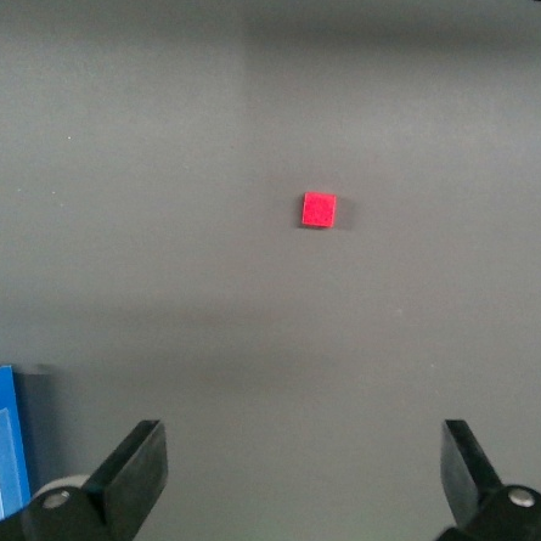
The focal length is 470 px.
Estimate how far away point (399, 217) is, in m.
0.578
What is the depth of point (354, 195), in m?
0.573
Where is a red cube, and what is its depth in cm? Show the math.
Position in the image: (317, 203)
Opposite edges: (317, 227), (321, 193)
Size in pixels = √((321 - 317)² + (227 - 193)²) = 34 px
Physical size ≈ 4.0 cm
Distance from the camera = focal length · physical size / size in pixels = 470 · 4.0 / 34 = 55.3 cm
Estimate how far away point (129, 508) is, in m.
0.124
